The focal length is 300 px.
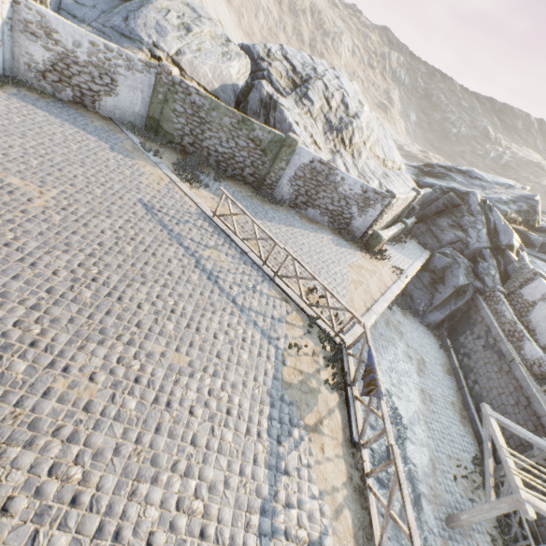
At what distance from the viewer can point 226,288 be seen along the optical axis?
9221 mm

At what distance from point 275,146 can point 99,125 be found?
7.87 metres

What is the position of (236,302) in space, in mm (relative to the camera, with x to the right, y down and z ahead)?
(-1112, 866, 8975)

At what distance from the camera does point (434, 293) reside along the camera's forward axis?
20806 mm

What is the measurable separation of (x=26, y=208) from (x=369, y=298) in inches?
478

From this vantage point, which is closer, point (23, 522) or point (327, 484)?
point (23, 522)

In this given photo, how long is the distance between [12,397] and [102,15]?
16989mm

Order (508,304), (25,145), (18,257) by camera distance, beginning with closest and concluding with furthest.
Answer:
1. (18,257)
2. (25,145)
3. (508,304)

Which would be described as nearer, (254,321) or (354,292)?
(254,321)

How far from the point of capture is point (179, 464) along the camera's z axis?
538 centimetres

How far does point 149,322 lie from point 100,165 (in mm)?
7184

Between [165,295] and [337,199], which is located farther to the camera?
[337,199]

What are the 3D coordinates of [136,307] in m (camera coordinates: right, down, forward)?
(-3.32, 0.81, 7.26)

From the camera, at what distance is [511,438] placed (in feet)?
44.5

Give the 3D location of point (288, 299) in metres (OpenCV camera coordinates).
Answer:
(0.52, 0.89, 10.25)

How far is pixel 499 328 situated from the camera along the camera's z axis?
57.4 ft

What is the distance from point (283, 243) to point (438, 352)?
516 inches

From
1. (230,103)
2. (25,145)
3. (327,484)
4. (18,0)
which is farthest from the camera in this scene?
(230,103)

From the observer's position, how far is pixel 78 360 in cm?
581

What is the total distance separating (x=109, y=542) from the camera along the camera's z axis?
4324 millimetres

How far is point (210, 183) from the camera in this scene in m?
13.9

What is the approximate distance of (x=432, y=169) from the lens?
3094cm

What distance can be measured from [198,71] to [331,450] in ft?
55.7
